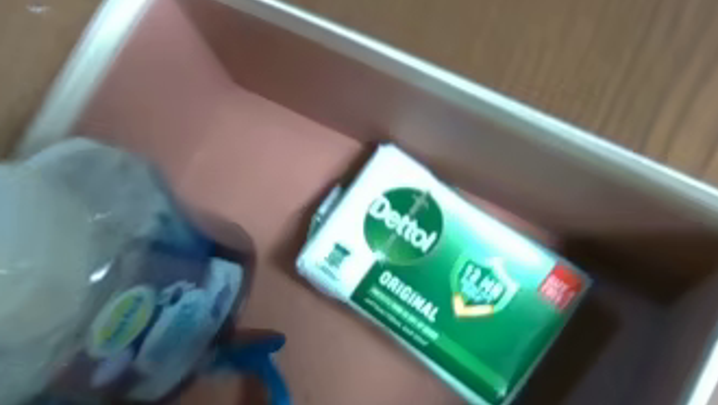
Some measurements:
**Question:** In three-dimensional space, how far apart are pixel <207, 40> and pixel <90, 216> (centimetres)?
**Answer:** 10.3

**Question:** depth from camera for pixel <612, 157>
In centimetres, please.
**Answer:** 17.9

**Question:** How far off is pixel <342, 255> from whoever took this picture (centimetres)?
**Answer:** 24.6

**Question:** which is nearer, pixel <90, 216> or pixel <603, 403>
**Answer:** pixel <90, 216>

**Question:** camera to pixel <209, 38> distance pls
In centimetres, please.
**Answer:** 25.4

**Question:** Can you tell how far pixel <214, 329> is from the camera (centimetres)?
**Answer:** 24.9

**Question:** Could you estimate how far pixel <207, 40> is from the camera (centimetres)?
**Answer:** 25.4

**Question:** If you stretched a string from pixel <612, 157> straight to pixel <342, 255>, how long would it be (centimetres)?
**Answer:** 10.0

